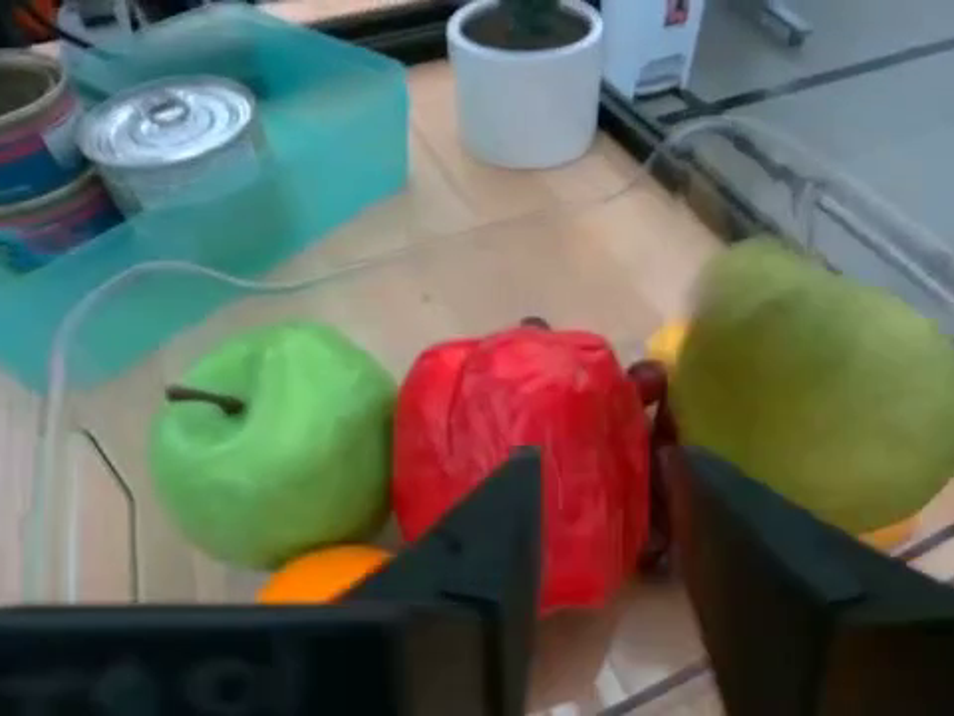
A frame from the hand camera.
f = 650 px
| claw tip to the red fruit seen at 591,438 distance | 6.8 centimeters |
| fingertip plane to the green apple seen at 273,438 | 6.7 centimeters |
| the yellow-green fruit seen at 819,406 forward offset from the fingertips along the tool axis | 6.1 centimeters |
| the green apple seen at 273,438 lateral displacement from the gripper axis | 8.7 centimeters to the left |
| the yellow-green fruit seen at 819,406 left/right from fingers | 6.3 centimeters to the right |
